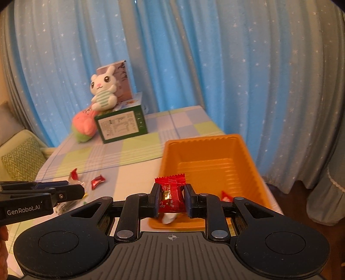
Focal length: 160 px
Q: please estimate depth for the red snack packet at (171,191)
A: 13.4cm
Q: How far from the camera would you say the spot at (110,109) is?
A: 62.4cm
Q: Find the depth of the spot at (105,272).
A: 3.5cm
Q: Say the depth of the spot at (284,33).
A: 53.3cm
Q: i need the depth for the spot at (182,78)
A: 83.8cm
Q: What is the depth value of the spot at (307,161)?
A: 97.1cm
Q: Estimate how far from the lens the spot at (248,37) is.
A: 61.4cm
